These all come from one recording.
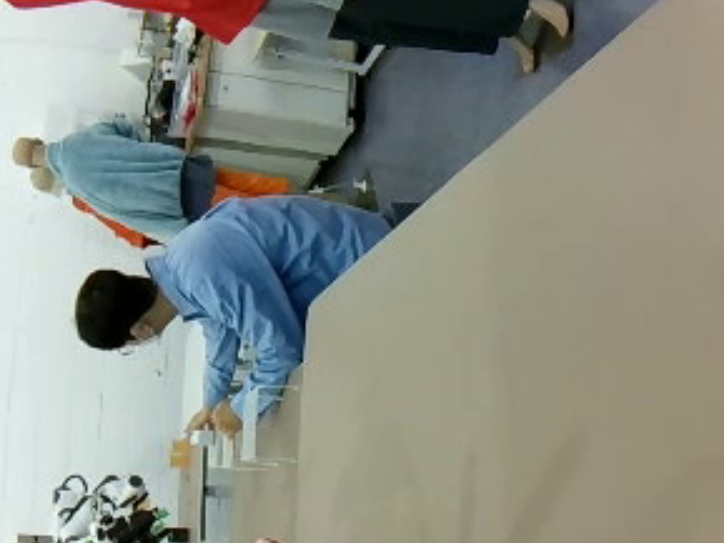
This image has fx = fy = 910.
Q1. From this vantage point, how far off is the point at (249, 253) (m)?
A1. Maybe 2.36 m.

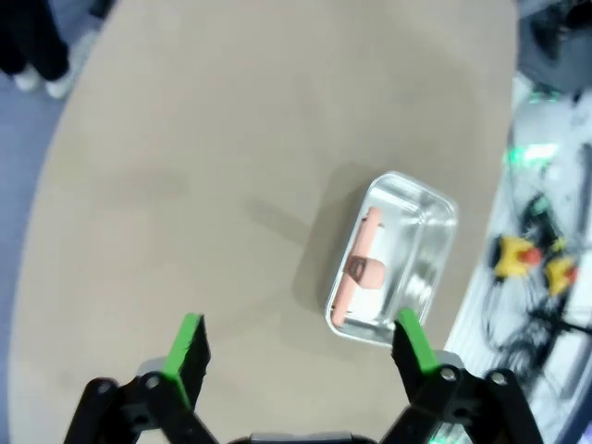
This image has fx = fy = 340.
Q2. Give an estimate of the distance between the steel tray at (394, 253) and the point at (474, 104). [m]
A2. Estimated: 0.27 m.

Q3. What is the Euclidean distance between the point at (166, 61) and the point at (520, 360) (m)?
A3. ~0.99 m

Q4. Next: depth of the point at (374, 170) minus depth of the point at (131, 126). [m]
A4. 0.07 m more distance.

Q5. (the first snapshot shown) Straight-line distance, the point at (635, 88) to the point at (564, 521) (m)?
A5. roughly 0.26 m

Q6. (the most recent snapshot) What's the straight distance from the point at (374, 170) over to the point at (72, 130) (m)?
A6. Looks like 0.36 m.

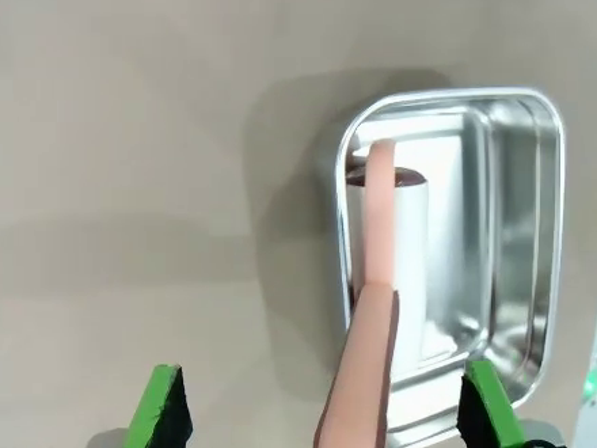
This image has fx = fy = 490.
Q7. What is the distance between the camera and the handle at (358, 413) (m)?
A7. It's 0.16 m away.

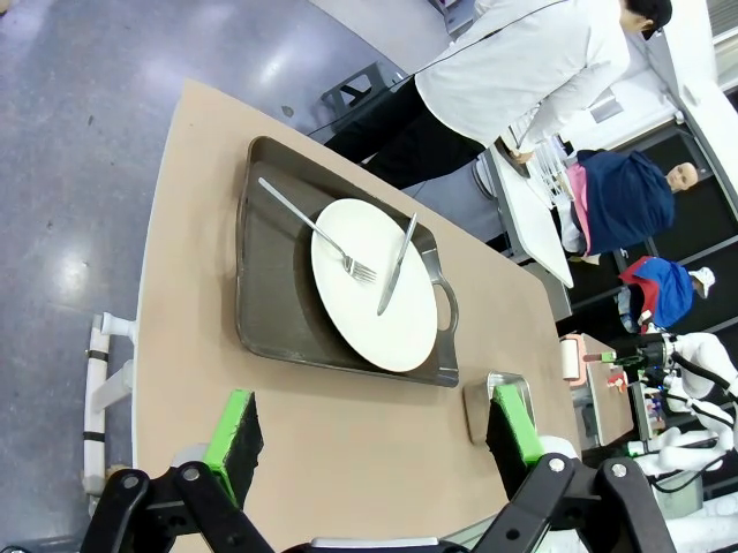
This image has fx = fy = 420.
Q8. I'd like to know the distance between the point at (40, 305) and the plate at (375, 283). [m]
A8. roughly 0.94 m

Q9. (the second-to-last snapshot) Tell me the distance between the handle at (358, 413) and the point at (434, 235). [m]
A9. ~0.15 m

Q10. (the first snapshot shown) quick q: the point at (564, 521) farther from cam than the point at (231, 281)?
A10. no

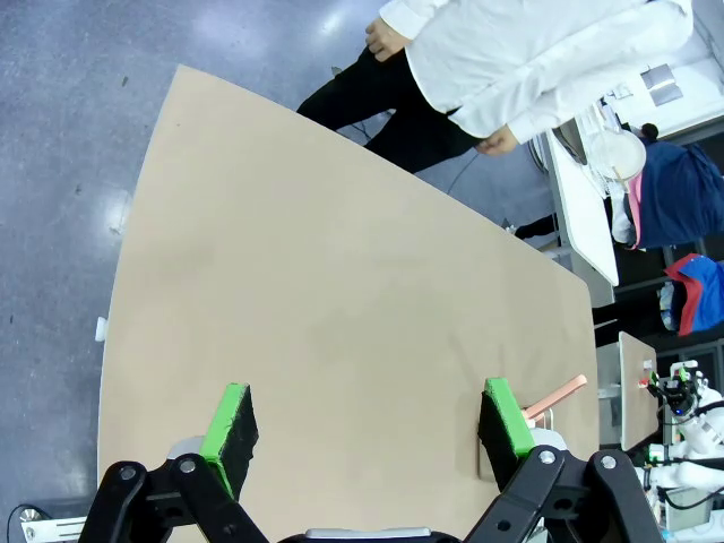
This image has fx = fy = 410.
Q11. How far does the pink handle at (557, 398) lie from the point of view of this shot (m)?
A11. The depth is 0.57 m.

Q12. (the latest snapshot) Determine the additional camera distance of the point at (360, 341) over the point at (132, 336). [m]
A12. My estimate is 0.17 m.

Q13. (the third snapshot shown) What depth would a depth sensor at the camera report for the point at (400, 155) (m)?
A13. It's roughly 0.26 m from the lens.

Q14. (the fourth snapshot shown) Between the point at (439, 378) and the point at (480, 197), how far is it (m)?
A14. Just about 3.46 m.

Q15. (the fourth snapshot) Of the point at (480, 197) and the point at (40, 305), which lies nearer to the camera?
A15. The closer one is the point at (40, 305).

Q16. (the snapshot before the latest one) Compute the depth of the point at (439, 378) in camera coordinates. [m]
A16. 0.62 m from the camera.

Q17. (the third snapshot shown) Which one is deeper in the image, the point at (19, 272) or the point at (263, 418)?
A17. The point at (263, 418).

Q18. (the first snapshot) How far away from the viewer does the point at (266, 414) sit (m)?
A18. Roughly 2.41 m.

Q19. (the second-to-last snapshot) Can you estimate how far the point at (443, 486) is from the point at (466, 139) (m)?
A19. Around 0.95 m, point to point.

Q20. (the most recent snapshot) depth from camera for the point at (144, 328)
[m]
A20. The camera is 0.32 m from the point at (144, 328).

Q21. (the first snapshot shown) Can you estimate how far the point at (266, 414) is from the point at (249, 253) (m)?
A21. approx 0.43 m

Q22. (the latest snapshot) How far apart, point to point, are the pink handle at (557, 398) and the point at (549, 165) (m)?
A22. They're about 0.97 m apart.

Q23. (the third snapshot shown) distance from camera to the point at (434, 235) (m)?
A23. Estimated at 0.28 m.

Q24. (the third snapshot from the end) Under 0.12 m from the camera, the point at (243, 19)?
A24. no

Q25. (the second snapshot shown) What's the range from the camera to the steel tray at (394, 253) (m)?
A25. Depth: 0.42 m.

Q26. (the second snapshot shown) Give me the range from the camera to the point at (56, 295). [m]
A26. Looks like 0.32 m.

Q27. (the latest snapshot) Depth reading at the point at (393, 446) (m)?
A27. Depth: 0.47 m.

